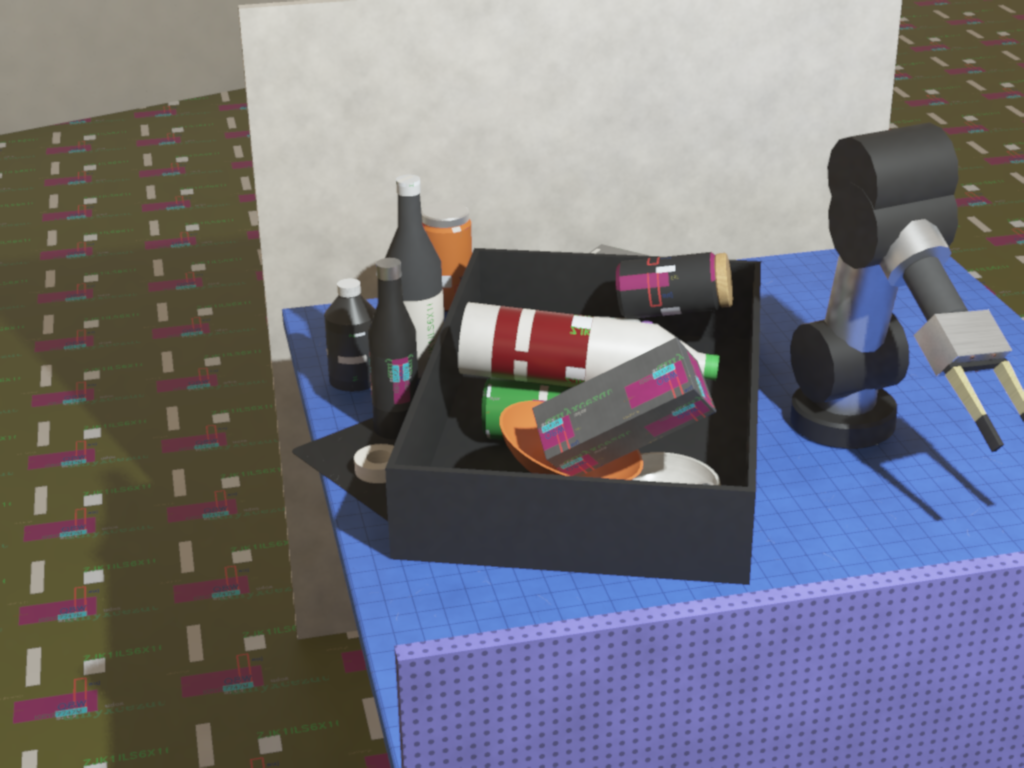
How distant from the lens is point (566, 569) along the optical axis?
181.0cm

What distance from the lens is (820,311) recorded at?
7.816 ft

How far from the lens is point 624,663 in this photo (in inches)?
53.13

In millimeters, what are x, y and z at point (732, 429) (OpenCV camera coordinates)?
(280, 58, 2078)

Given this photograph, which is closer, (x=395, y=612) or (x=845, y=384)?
(x=395, y=612)

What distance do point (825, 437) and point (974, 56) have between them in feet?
14.115

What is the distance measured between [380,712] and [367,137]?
116.6 cm

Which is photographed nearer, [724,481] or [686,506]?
[686,506]

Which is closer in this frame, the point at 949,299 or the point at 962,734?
the point at 962,734

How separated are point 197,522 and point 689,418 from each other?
1702 millimetres

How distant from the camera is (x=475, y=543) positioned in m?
1.811

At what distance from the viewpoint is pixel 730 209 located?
2.739 meters

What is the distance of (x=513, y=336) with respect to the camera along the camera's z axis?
6.456 feet

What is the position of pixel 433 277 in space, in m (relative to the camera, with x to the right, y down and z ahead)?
(-0.100, -0.135, 2.076)

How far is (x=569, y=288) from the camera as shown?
2302 mm

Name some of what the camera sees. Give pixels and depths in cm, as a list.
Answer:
- bottle (555, 345): 196.2 cm

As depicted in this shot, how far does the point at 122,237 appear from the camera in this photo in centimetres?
457.3

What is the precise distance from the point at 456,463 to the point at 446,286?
43.0 centimetres
